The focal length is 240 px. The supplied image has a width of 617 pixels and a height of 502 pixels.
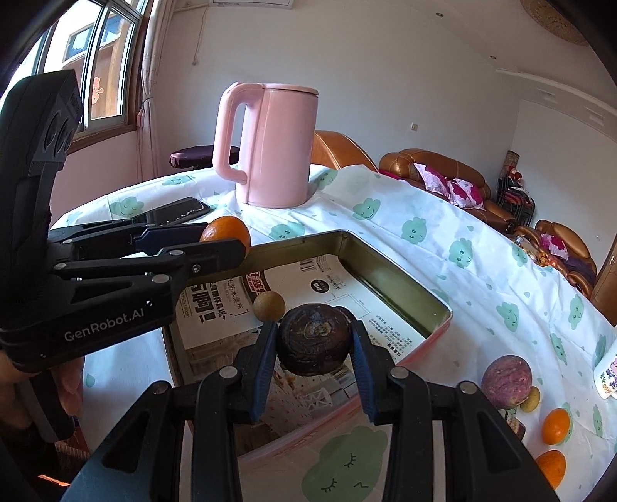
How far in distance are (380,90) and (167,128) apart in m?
2.19

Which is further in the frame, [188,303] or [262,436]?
[188,303]

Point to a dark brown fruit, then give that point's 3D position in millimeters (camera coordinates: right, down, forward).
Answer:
[313,343], at (1, 35, 103)

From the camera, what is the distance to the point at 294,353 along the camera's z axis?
0.10 metres

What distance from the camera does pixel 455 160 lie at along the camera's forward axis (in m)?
2.68

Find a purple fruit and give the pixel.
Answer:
(506,381)

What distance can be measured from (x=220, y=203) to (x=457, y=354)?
15.73 inches

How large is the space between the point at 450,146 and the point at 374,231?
3.26 metres

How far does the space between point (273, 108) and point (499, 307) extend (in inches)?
17.39

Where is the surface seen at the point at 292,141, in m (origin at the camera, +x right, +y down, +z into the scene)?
(-0.030, -0.199, 0.340)

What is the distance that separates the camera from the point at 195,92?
1512 mm

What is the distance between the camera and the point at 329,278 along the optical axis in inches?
9.82

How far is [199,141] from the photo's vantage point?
5.923 ft

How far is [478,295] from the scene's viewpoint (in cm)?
26.9

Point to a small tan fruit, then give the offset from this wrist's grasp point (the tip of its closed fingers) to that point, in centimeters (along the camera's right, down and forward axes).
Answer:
[269,305], offset (-3.4, -0.6, 5.2)

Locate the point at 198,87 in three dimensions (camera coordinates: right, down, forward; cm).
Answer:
(-101.0, -160.1, 149.2)

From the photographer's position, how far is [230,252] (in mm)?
129

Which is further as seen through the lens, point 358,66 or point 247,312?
point 358,66

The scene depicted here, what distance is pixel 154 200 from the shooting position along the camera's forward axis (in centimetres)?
32.7

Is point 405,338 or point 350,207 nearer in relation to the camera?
point 405,338
